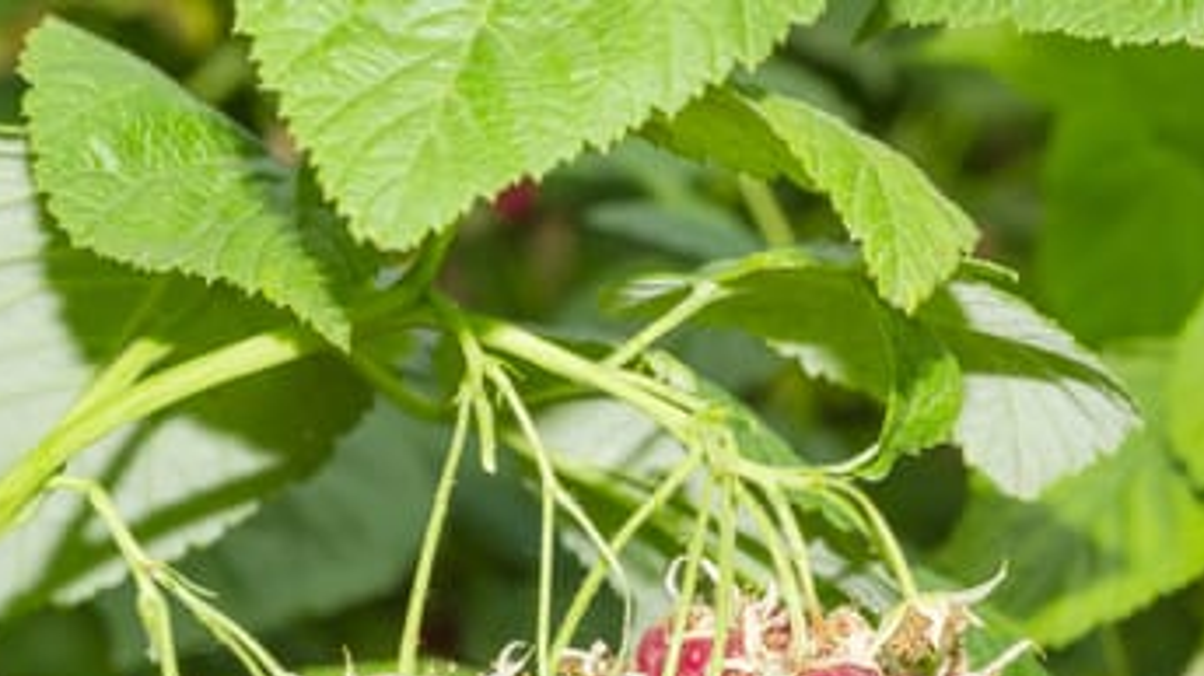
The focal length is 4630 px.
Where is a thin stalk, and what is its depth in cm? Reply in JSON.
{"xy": [432, 541], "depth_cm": 44.9}
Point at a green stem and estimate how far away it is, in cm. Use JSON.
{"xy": [145, 611], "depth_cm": 46.2}
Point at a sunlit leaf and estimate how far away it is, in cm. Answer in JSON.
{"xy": [19, 362], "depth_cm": 52.5}
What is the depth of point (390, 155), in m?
0.423
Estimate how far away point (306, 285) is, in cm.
45.1
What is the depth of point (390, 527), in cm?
69.1
